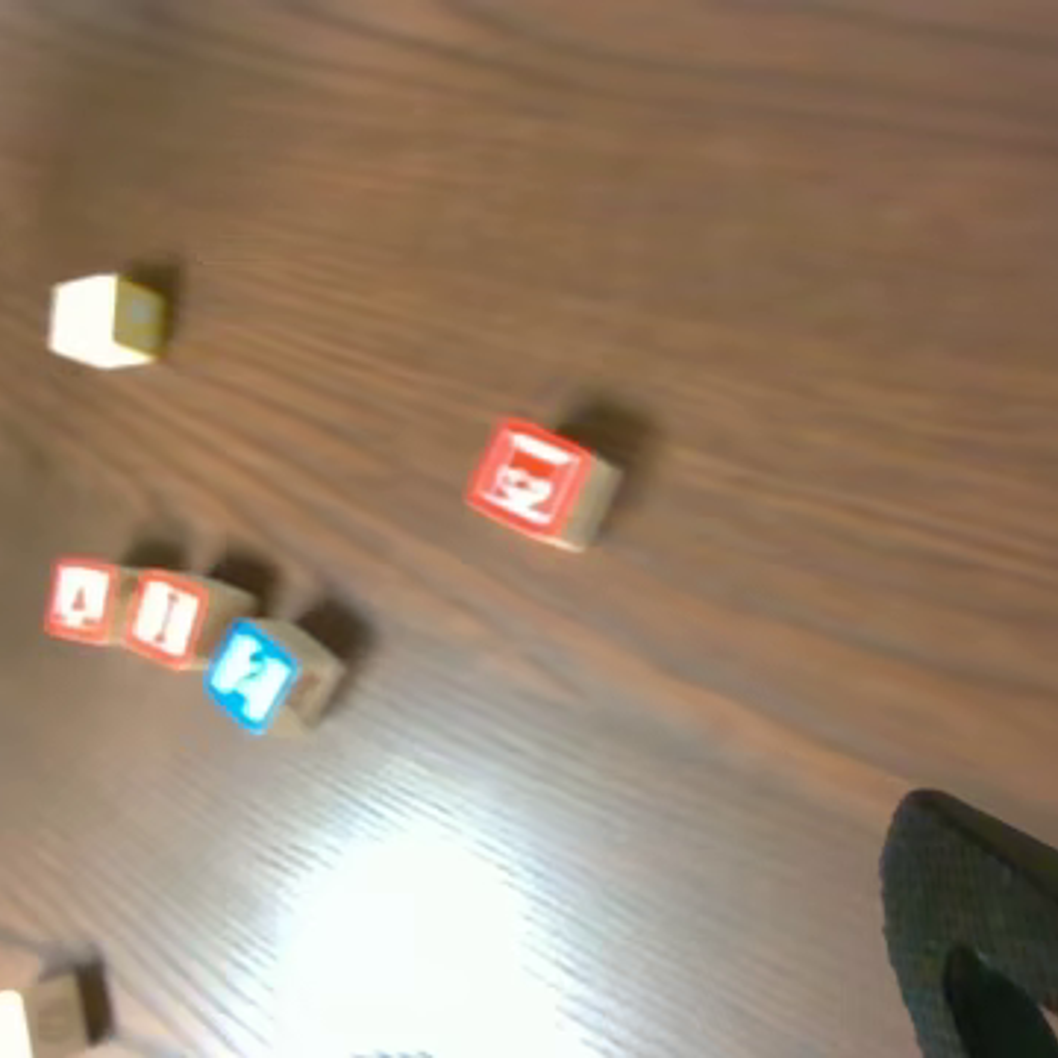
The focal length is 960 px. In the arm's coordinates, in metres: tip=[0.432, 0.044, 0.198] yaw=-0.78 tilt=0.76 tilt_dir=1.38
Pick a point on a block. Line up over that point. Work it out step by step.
Block: pixel (542, 489)
Going straight down, the gripper lands at: (745, 762)
Offset right in the picture ≈ -0.049 m
Offset up in the picture ≈ 0.079 m
Picture right, in the arm's axes = (cos(yaw), sin(yaw)) = (cos(-0.78), sin(-0.78)) = (0.711, -0.703)
Picture up, in the arm's axes = (-sin(yaw), cos(yaw)) = (0.703, 0.711)
Move = offset right × picture right + offset up × picture up = -0.049 × (0.711, -0.703) + 0.079 × (0.703, 0.711) = (0.021, 0.091) m
New position = tip + move = (0.432, 0.044) + (0.021, 0.091) = (0.453, 0.135) m
Length of the move = √(0.021² + 0.091²) = 0.093 m
Already lined up (within 0.02 m)? 0.093 ≥ 0.02, so no
